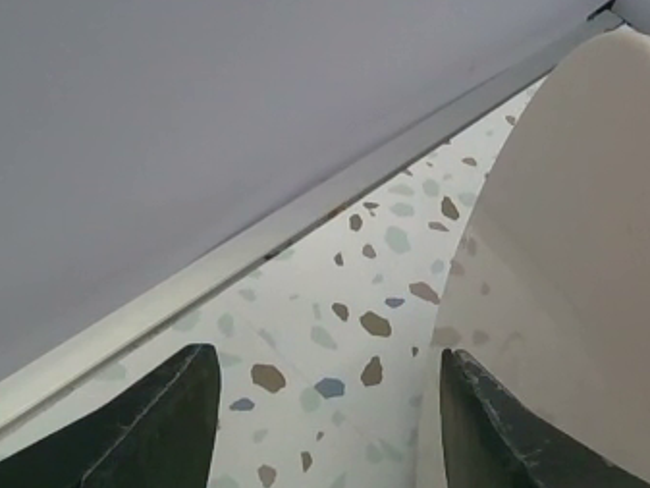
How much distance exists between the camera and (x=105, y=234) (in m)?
0.373

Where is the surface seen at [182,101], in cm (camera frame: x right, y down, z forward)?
(-6.5, -6.5, 34.8)

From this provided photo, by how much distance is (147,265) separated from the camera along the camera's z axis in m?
0.418

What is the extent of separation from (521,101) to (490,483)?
1.736 ft

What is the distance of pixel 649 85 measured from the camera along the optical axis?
0.647 feet

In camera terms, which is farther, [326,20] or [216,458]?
[326,20]

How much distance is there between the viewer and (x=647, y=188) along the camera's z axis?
186 millimetres

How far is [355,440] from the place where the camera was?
0.377 metres

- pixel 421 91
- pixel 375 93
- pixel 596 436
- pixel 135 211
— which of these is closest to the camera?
pixel 596 436

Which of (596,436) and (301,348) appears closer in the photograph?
(596,436)

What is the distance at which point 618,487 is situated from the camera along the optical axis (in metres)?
0.079

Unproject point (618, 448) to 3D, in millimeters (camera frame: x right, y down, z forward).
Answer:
(69, 48, 172)

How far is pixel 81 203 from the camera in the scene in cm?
34.5

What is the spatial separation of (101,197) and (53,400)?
10.0 cm

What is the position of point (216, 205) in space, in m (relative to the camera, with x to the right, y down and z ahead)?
(-0.062, -0.022, 0.437)

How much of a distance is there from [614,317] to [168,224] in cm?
27.5

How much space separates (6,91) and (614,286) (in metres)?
0.212

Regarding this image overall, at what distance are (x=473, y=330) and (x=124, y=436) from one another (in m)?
0.218

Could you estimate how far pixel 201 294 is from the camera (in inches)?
16.47

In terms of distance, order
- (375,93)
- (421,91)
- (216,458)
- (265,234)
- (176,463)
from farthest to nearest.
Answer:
(421,91), (375,93), (265,234), (216,458), (176,463)

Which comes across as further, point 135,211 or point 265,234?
point 265,234

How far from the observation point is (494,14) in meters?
0.550

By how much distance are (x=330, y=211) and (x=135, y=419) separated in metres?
0.377
